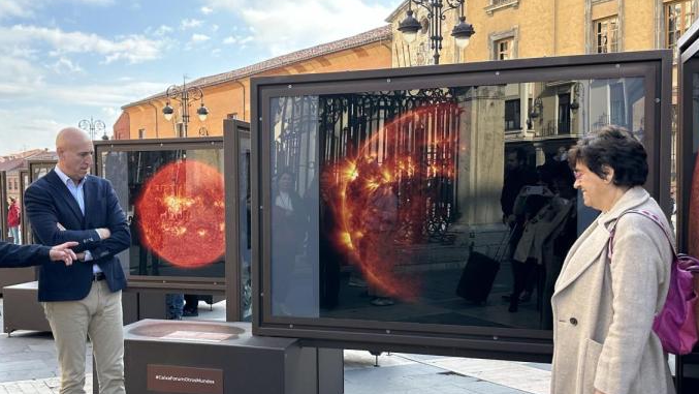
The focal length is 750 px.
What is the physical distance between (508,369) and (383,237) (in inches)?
130

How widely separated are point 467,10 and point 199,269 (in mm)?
27090

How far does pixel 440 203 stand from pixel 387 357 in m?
3.81

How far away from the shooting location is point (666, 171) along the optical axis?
4.06 meters

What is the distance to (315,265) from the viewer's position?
4.92 metres

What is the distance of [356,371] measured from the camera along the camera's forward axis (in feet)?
24.0

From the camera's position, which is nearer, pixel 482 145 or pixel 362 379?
pixel 482 145

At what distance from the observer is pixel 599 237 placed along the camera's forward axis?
3.11 m

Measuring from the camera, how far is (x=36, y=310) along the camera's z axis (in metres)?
8.75

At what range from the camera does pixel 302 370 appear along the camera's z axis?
506 centimetres

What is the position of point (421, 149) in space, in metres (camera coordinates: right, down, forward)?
(0.44, -0.29, 4.65)

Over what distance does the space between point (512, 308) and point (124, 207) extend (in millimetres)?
4797

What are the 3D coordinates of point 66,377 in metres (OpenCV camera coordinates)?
(-1.68, 1.07, 4.28)

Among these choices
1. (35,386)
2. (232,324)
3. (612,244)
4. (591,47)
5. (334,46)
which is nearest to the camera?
(612,244)

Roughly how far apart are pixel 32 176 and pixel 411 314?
9.44m

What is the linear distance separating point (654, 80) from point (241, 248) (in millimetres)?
2948

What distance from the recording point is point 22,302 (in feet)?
28.9

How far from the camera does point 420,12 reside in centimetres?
3180

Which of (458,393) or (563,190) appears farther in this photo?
(458,393)

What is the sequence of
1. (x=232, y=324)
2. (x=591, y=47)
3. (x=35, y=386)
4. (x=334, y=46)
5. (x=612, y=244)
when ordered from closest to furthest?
(x=612, y=244), (x=232, y=324), (x=35, y=386), (x=591, y=47), (x=334, y=46)

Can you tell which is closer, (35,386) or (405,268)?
(405,268)

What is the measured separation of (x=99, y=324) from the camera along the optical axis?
4.35m

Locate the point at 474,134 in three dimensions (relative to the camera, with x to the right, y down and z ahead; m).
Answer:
(0.73, -0.36, 4.50)
